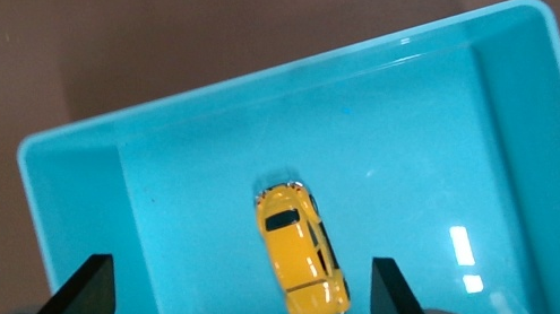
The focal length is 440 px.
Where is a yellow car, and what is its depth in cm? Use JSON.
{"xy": [301, 253], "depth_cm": 32.0}
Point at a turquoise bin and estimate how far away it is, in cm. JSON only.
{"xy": [434, 137], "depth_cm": 32.8}
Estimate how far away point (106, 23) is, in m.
0.37
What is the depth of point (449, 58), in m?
0.33
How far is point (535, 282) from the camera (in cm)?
31.4
